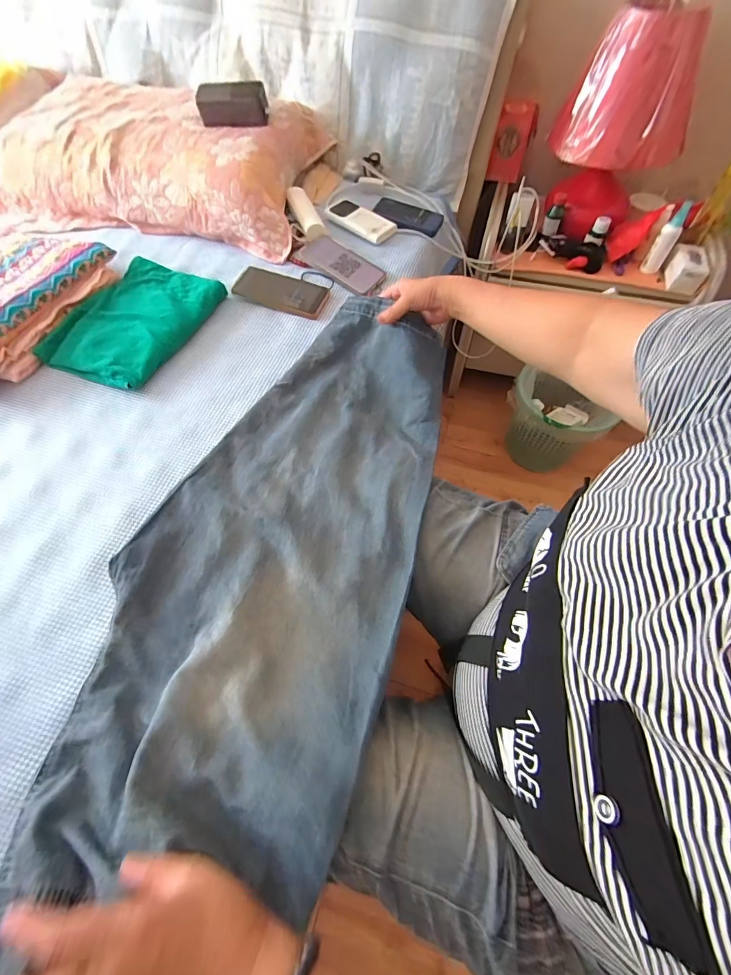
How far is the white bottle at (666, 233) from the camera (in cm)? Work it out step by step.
Edges: (688, 200), (646, 274)
True span across the view: about 18.1 cm
Apparent span = sqrt((688 - 646)^2 + (274 - 200)^2) = 85 px
Focal length: about 390 px
Depth = focal length * true span / apparent span = 390 * 18.1 / 85 = 83.0 cm
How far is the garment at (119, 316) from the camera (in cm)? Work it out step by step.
Edges: (35, 355), (226, 290)
True span across the view: about 33.7 cm
Apparent span = sqrt((226 - 35)^2 + (355 - 290)^2) = 202 px
Depth = focal length * true span / apparent span = 390 * 33.7 / 202 = 65.1 cm
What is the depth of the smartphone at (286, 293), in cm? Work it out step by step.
Edges: (236, 280), (323, 304)
True span across the view: about 16.4 cm
Apparent span = sqrt((323 - 236)^2 + (304 - 280)^2) = 90 px
Depth = focal length * true span / apparent span = 390 * 16.4 / 90 = 71.1 cm
